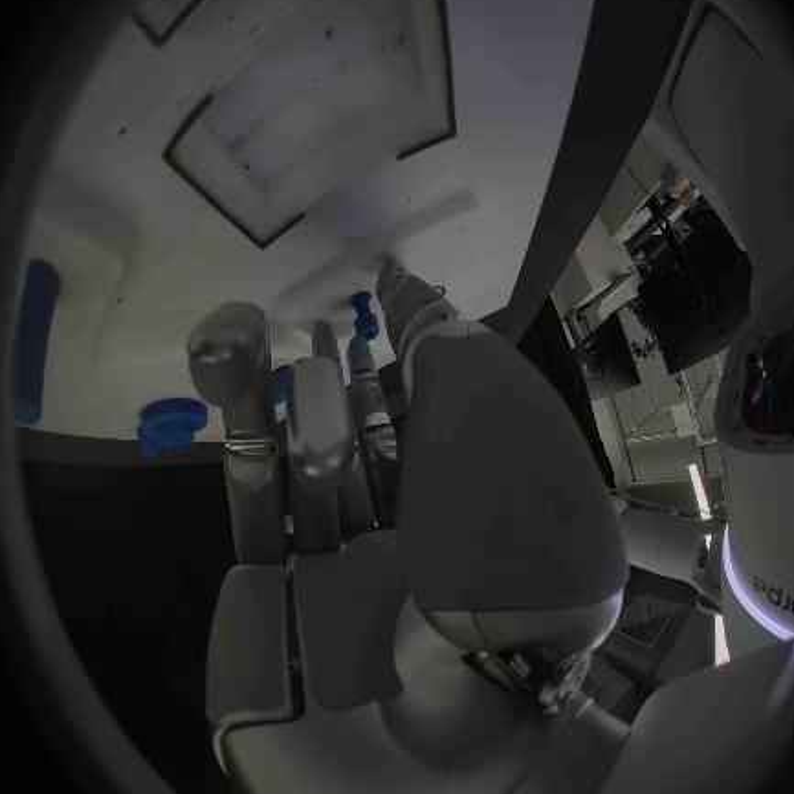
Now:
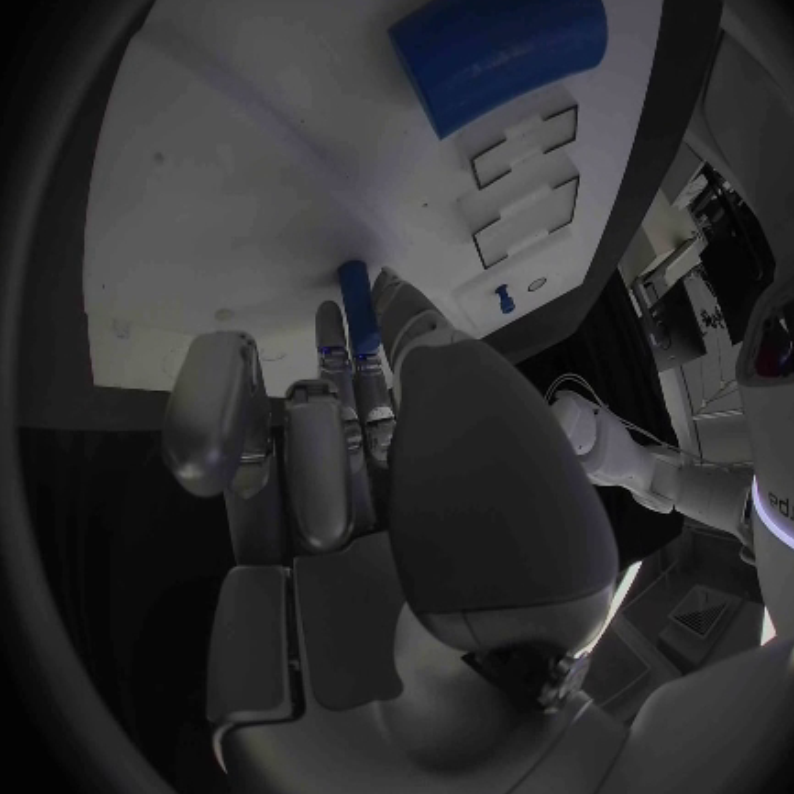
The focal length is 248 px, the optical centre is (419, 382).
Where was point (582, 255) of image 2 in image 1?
[505, 259]
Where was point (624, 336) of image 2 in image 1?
[557, 367]
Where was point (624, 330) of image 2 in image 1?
[557, 362]
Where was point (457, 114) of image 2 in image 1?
moved
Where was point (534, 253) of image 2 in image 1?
[406, 234]
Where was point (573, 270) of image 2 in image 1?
[492, 282]
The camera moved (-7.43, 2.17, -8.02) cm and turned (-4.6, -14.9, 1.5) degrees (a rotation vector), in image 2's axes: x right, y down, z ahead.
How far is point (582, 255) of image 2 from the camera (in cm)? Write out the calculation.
Match in image 1: (505, 259)
Lens distortion: too large to triangulate
Estimated depth ≈ 22.2 cm
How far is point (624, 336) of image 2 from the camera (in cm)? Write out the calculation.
Match in image 1: (557, 367)
Lens distortion: too large to triangulate
Estimated depth ≈ 109.0 cm
